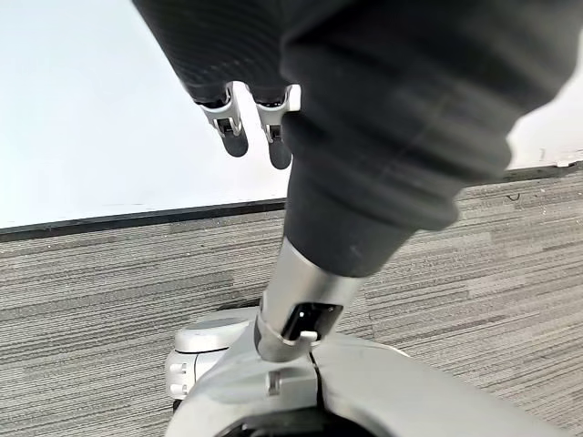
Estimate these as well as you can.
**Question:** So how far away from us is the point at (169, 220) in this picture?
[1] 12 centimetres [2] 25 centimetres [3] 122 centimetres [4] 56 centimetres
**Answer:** 4

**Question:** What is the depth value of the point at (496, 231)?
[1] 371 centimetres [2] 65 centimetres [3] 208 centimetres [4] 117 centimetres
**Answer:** 2

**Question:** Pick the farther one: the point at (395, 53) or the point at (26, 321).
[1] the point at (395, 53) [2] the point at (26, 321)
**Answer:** 2

